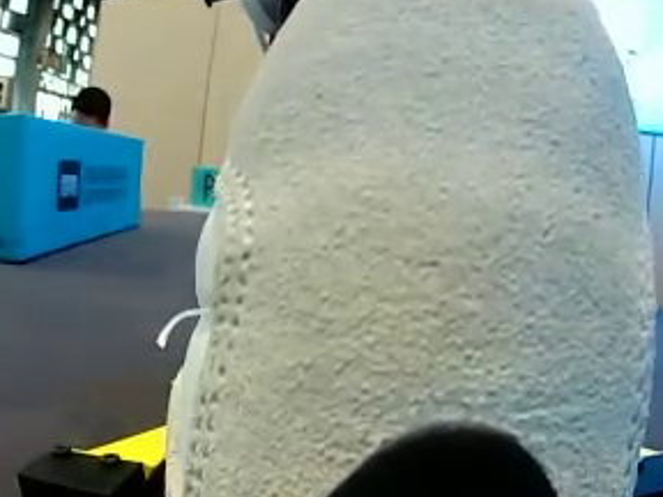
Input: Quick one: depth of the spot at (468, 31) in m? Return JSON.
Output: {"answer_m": 0.064}
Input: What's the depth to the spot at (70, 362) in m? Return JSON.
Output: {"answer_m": 0.216}
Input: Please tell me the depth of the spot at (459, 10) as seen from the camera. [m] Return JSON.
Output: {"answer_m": 0.065}
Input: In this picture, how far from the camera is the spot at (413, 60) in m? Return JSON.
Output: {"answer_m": 0.065}
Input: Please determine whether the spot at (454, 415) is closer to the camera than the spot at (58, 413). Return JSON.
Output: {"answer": true}
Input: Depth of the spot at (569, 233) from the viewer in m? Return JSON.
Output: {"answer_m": 0.060}
